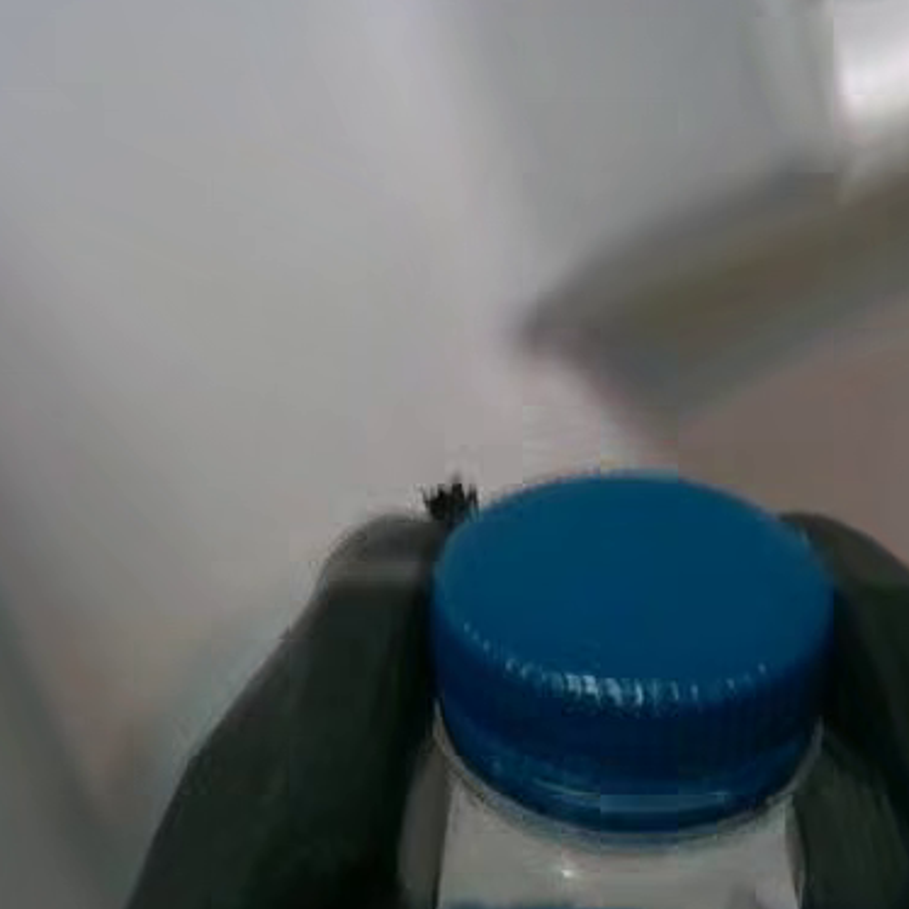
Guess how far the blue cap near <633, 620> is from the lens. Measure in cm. 6.9cm.
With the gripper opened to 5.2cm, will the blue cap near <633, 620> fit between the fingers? Yes.
